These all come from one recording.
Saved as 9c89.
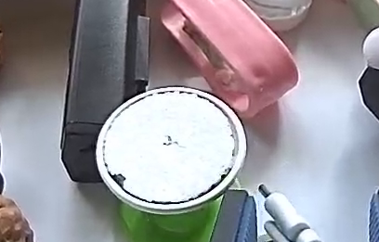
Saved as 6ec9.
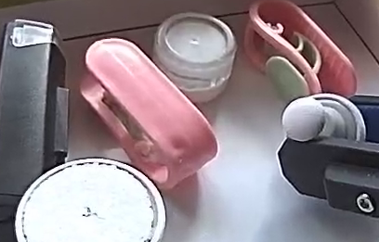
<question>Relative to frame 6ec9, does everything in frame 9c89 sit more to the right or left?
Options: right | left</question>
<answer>right</answer>
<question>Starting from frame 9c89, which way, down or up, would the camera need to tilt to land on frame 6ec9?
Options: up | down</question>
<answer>up</answer>
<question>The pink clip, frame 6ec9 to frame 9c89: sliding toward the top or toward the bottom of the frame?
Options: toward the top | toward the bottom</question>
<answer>toward the top</answer>
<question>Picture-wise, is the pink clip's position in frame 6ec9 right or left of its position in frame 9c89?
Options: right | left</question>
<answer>left</answer>
